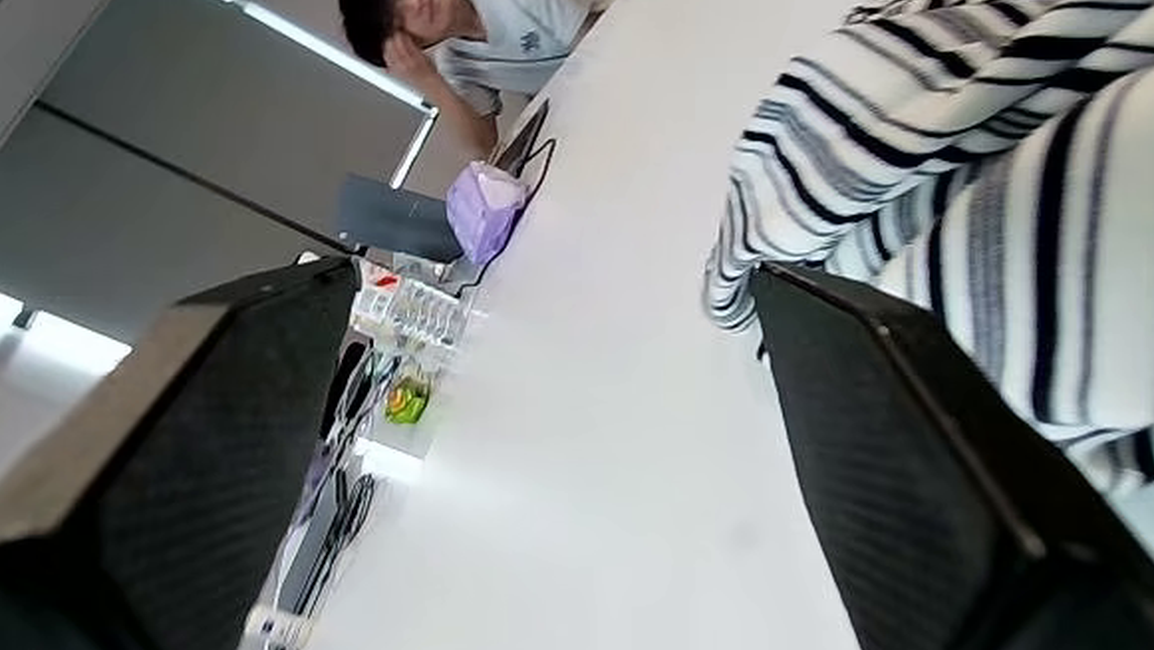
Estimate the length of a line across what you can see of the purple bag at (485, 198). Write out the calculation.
Real span ≈ 11.6 cm
Edge pixels: (462, 246), (499, 172)
Span in pixels = √((499 − 462)² + (246 − 172)²) = 83 px
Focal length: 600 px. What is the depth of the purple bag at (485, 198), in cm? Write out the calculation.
Depth = focal length × real span ÷ span in pixels = 600 × 11.6 ÷ 83 = 83.9 cm
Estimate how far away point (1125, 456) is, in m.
0.110
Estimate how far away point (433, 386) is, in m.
0.798
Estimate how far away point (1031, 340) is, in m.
0.115
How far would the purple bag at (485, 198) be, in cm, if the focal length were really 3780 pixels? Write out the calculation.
Depth = focal length × real span ÷ span in pixels = 3780 × 11.6 ÷ 83 = 528.3 cm
